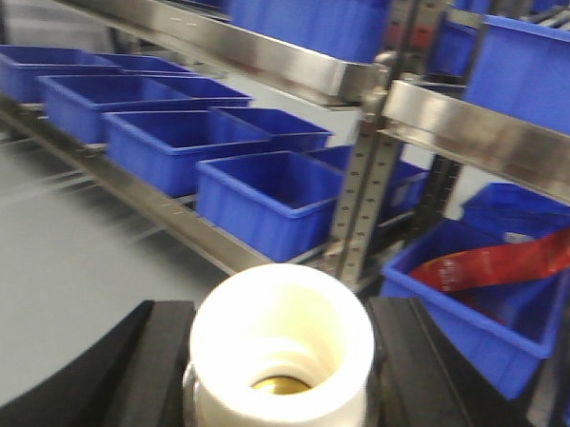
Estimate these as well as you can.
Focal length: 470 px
Tell me the distance between the surface at (302, 128) and the surface at (257, 38).
Answer: 1.13 meters
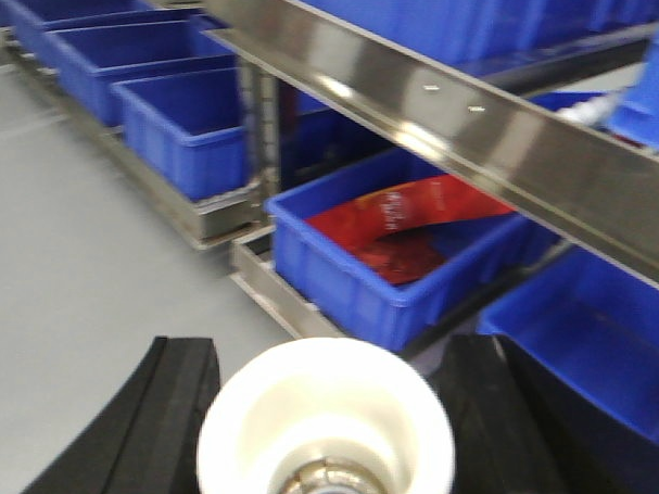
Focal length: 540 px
Tell me the distance between the surface at (569, 135) and the surface at (33, 321).
Answer: 1.34 meters
